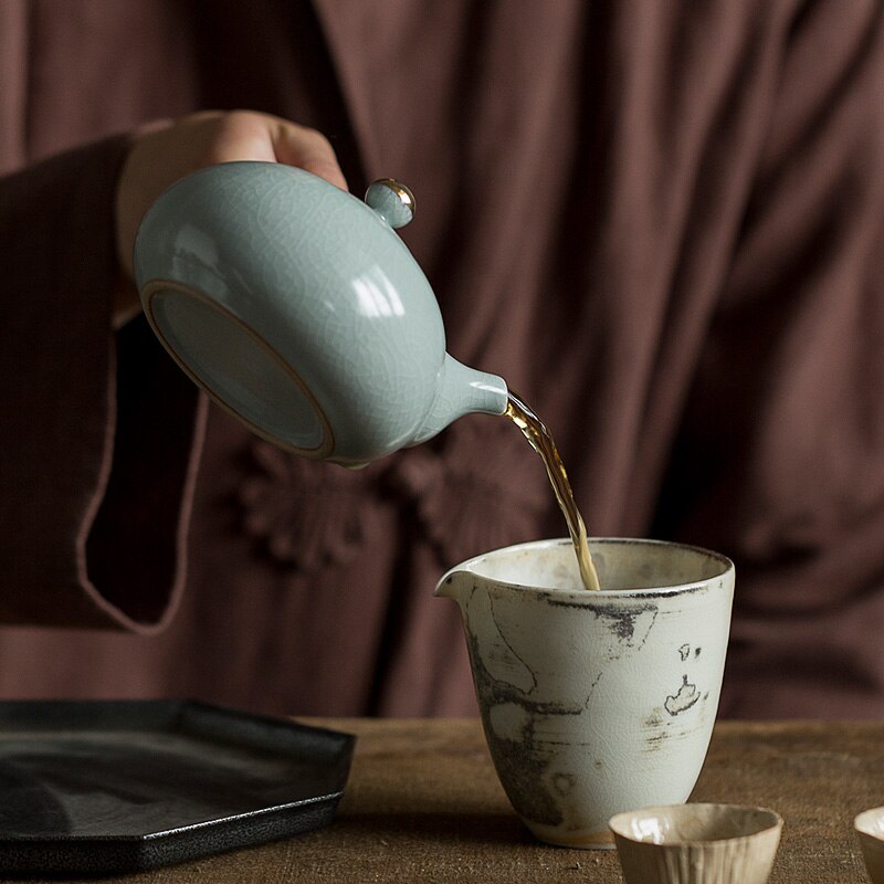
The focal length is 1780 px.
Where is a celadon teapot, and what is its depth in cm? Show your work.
Location: (303, 312)
Opposite edges: (157, 202), (449, 421)
Size in pixels = sqrt((449 - 157)**2 + (421 - 202)**2) = 365 px
True size ~ 10.7 cm
Depth = focal length * true size / size in pixels = 1780 * 10.7 / 365 = 52.2 cm
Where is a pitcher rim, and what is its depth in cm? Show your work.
Location: (598, 592)
Opposite edges: (439, 579), (735, 570)
Size in pixels = sqrt((735 - 439)**2 + (579 - 570)**2) = 296 px
True size ~ 9.4 cm
Depth = focal length * true size / size in pixels = 1780 * 9.4 / 296 = 56.5 cm
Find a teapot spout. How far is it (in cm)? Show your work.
Location: (461, 397)
Opposite edges: (409, 443), (496, 376)
Size in pixels = sqrt((496 - 409)**2 + (443 - 376)**2) = 110 px
True size ~ 3.5 cm
Depth = focal length * true size / size in pixels = 1780 * 3.5 / 110 = 56.6 cm
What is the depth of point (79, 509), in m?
0.741
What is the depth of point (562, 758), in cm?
57.5
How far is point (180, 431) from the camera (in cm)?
78.1
